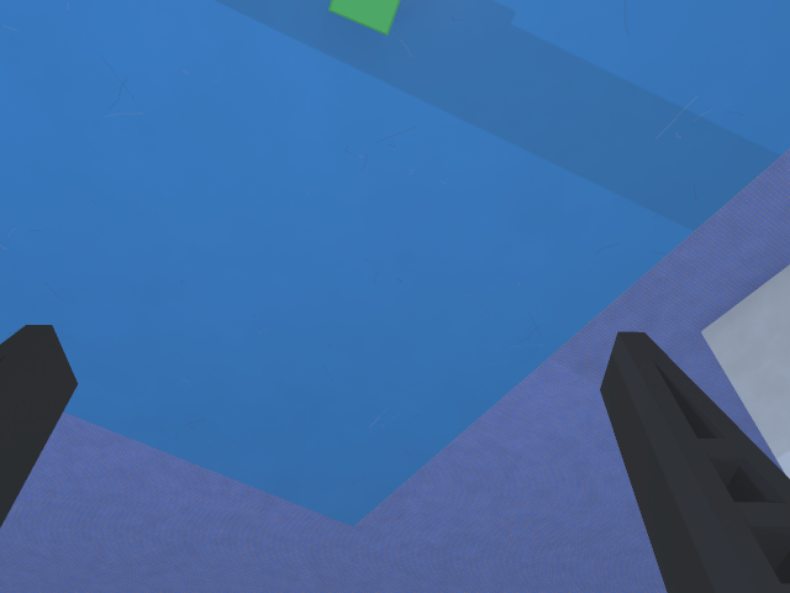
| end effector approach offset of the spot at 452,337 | 311mm |
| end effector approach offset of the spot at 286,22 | 313mm |
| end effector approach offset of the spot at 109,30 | 316mm |
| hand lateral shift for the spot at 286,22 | left by 58mm |
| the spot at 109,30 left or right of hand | left |
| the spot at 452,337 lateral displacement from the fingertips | right by 58mm |
